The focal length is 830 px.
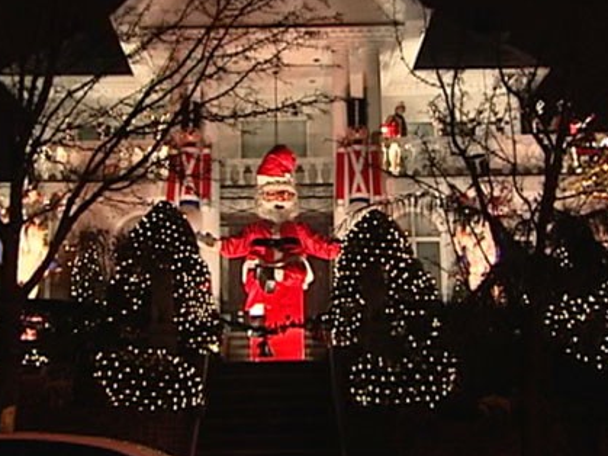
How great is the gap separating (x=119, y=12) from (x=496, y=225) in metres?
11.7

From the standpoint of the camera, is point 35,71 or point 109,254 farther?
point 109,254

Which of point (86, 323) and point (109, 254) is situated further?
point (109, 254)

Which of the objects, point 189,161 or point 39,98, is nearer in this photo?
point 39,98

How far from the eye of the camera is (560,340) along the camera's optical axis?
11.1 m

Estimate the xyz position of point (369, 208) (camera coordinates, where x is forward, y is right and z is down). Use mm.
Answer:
(14933, 1174, -354)

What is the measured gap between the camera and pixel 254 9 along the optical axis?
33.5 ft

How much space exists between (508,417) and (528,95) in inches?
155

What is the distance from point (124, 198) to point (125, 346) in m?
8.67

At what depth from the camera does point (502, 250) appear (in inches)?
379

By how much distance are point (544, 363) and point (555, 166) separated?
7.03ft

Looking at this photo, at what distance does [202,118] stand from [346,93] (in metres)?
9.20

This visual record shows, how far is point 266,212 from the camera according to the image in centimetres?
1759

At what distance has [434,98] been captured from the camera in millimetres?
20551

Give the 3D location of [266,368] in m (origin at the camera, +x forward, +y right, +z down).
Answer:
(13.44, -0.62, 2.28)

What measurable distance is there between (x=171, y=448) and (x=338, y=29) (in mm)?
11691

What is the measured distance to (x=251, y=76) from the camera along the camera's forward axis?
1959 centimetres

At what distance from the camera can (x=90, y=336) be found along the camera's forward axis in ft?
37.5

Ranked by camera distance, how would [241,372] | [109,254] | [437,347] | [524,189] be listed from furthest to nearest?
[524,189] > [109,254] > [241,372] > [437,347]

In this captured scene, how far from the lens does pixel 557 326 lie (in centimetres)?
1083

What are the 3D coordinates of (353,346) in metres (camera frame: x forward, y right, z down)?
(11.64, 0.69, 1.66)

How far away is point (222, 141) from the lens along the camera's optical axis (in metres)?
20.7

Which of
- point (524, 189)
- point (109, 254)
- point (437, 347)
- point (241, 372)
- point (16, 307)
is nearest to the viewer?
point (16, 307)
